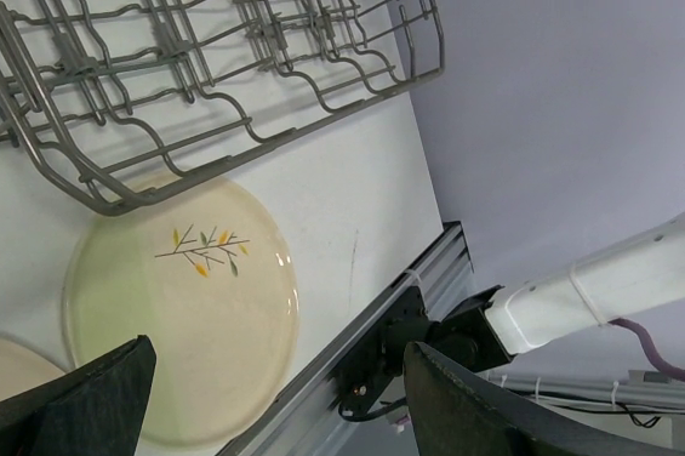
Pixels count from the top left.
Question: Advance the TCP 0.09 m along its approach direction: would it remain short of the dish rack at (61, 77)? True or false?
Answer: True

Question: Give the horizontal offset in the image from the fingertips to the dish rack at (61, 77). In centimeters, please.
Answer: 14.3 cm to the left

